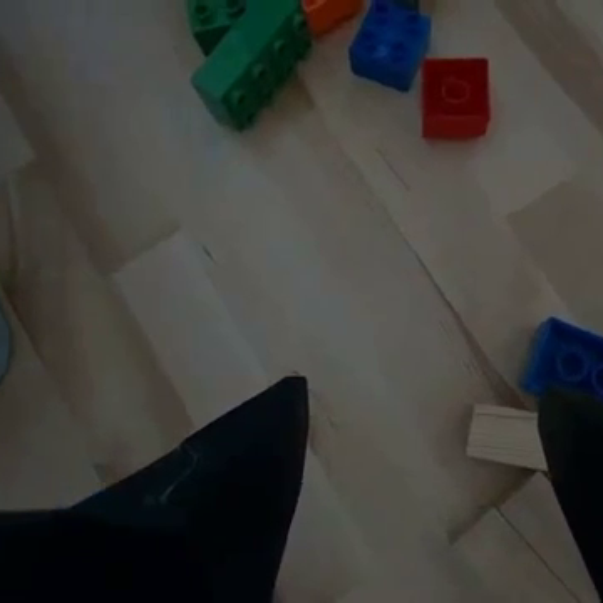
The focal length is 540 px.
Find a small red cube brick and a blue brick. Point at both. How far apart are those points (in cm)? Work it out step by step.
Small red cube brick: pixel (458, 108), depth ≈ 25.9 cm
Blue brick: pixel (583, 362), depth ≈ 23.6 cm
Difference across the image ≈ 13.0 cm
Depth difference = 25.9 - 23.6 = 2.3 cm
Straight-line distance = sqrt(difference across the image^2 + depth difference^2) = sqrt(13.0^2 + 2.3^2) = 13.2 cm
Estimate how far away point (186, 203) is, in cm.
27.8
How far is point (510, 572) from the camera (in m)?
0.232
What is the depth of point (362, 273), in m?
0.268
